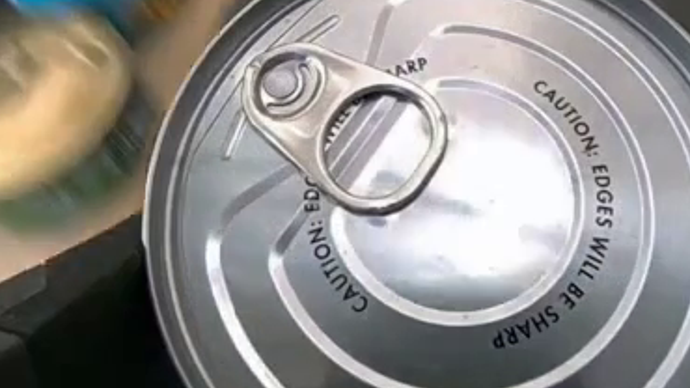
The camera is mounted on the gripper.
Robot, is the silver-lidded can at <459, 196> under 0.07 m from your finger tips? Yes
